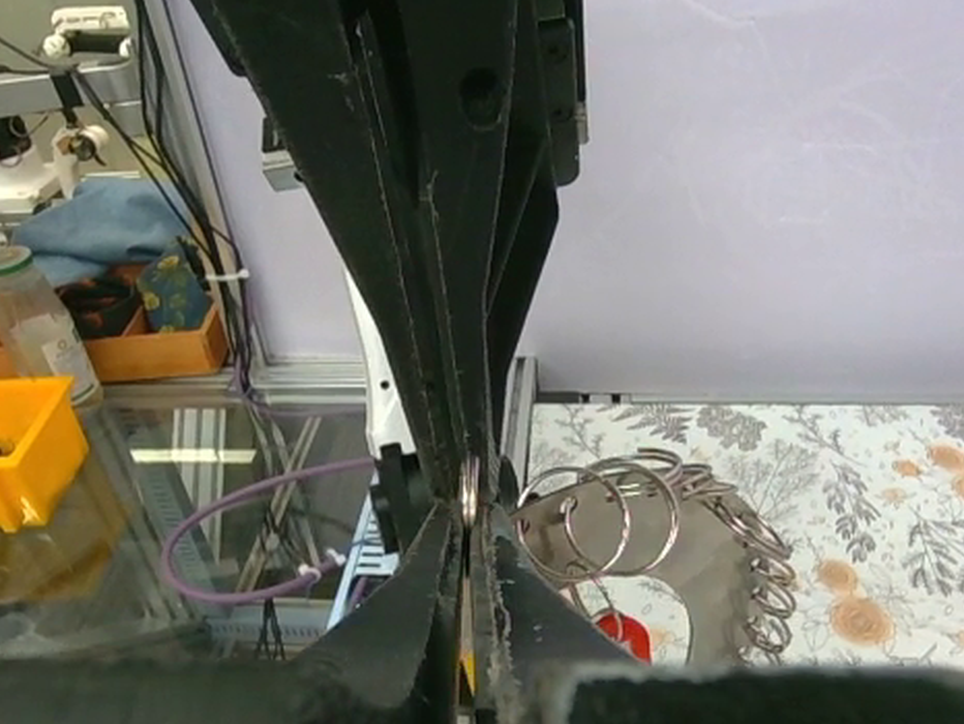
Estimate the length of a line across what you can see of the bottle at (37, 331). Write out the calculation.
True size: about 6.1 cm
Endpoints: (7, 346), (68, 316)
Apparent size = sqrt((68 - 7)^2 + (346 - 316)^2) = 68 px
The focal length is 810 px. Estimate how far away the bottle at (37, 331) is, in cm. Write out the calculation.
Distance = focal length * true size / apparent size = 810 * 6.1 / 68 = 72.7 cm
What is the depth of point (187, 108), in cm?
69.0
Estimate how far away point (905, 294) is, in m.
0.734
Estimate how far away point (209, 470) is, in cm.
72.8
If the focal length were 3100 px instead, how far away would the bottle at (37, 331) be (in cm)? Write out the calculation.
Distance = focal length * true size / apparent size = 3100 * 6.1 / 68 = 278.1 cm
